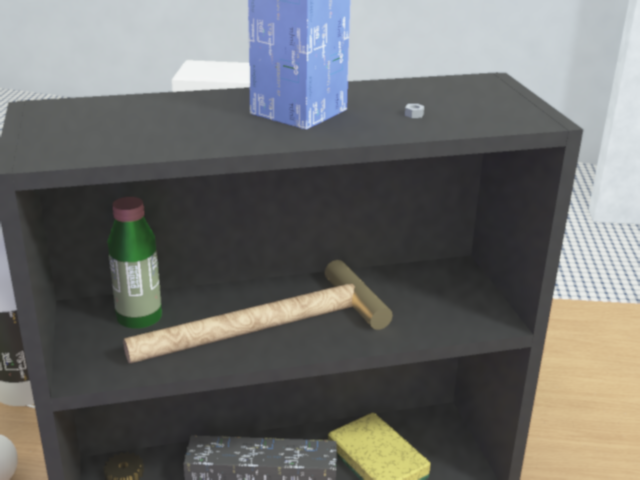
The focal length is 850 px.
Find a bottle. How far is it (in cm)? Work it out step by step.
Position in the image: (134, 266)
Opposite edges: (127, 197), (139, 327)
Size in pixels = √((139 - 127)² + (327 - 197)²) = 131 px
Actual size ≈ 14.2 cm
Distance from the camera = focal length · actual size / size in pixels = 850 · 14.2 / 131 = 92.1 cm
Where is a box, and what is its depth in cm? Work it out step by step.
Position in the image: (259, 459)
Opposite edges: (185, 458), (335, 458)
Size in pixels = 335 - 185 = 150 px
Actual size ≈ 17.8 cm
Distance from the camera = focal length · actual size / size in pixels = 850 · 17.8 / 150 = 100.9 cm
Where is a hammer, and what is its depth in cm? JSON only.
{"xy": [266, 316], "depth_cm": 89.2}
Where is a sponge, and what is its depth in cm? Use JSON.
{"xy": [378, 451], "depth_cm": 104.4}
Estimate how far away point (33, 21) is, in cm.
431.9
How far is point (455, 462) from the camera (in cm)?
106.4
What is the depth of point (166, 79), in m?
4.253
